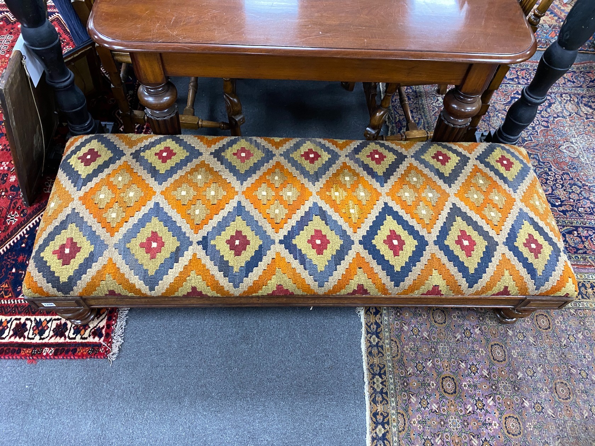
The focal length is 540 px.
* **the turned bun foot at [78, 315] actual length (meters):** 0.12
* **the long upholstered bench at [294, 226] actual length (meters):** 1.33
* **the table apron at [313, 69] actual length (meters):** 0.77
* **distance camera to the turned bun foot at [78, 315] (meters):** 1.48
